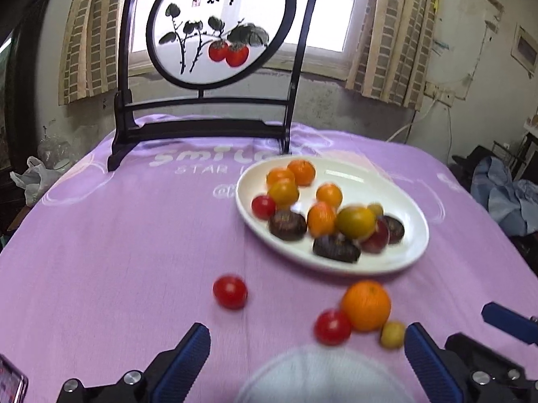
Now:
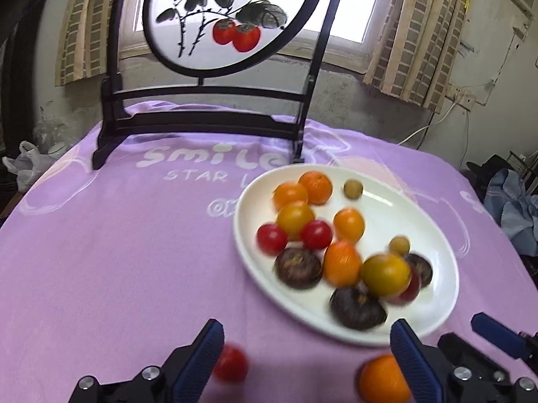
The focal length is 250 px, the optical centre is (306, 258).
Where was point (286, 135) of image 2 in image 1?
[276, 135]
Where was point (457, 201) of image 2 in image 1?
[434, 182]
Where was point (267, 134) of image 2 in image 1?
[259, 136]
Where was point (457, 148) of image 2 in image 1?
[441, 143]
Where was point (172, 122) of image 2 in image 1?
[177, 130]
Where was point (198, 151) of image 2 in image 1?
[202, 152]
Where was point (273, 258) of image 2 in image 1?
[266, 220]
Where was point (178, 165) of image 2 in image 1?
[185, 163]
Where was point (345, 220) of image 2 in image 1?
[325, 192]
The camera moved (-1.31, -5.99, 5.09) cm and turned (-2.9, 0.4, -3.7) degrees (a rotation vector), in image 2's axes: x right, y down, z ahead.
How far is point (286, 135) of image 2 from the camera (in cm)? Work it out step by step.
Match in image 1: (276, 135)
Lens distortion: too large to triangulate
Depth ≈ 37.4 cm
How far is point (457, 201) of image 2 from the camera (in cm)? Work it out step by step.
Match in image 1: (434, 182)
Lens distortion: too large to triangulate
Depth ≈ 42.0 cm
